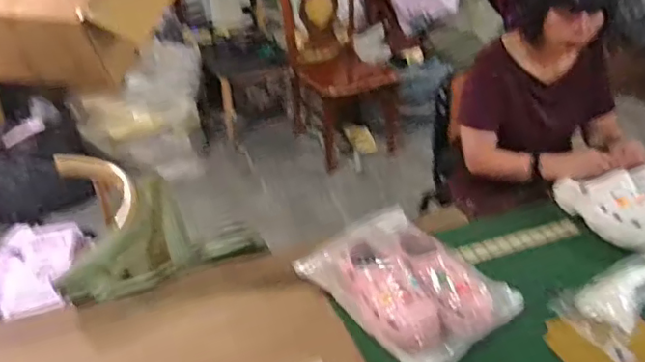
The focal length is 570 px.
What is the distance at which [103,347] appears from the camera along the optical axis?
1159 millimetres

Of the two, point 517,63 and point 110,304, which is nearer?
point 110,304

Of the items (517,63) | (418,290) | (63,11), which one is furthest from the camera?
(63,11)

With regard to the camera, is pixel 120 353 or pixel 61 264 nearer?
pixel 120 353

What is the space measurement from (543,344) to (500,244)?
1.101ft

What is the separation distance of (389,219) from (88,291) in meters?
0.677

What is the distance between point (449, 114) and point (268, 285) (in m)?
1.047

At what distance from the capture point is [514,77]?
1.702m

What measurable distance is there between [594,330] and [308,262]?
22.68 inches

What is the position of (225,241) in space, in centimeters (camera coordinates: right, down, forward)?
(-22.3, 14.0, 129.4)

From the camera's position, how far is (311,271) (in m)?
1.149

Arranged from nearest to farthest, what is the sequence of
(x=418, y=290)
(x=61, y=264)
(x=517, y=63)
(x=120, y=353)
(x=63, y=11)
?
(x=418, y=290) → (x=120, y=353) → (x=61, y=264) → (x=517, y=63) → (x=63, y=11)

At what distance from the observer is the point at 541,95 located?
1.690 m

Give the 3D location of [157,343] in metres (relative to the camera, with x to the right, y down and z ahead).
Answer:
(-0.353, 0.348, 1.202)

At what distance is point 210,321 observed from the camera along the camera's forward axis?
4.074ft

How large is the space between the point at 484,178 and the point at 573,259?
54.0 centimetres

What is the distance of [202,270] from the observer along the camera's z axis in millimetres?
1276

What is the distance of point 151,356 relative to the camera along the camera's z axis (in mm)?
1189

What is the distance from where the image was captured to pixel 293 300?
4.187 ft

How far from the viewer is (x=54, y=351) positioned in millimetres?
1128

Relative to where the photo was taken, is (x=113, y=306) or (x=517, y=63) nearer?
(x=113, y=306)

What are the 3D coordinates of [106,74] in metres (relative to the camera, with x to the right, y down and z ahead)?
(-1.047, -0.514, 2.745)

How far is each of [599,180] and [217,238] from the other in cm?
93.1
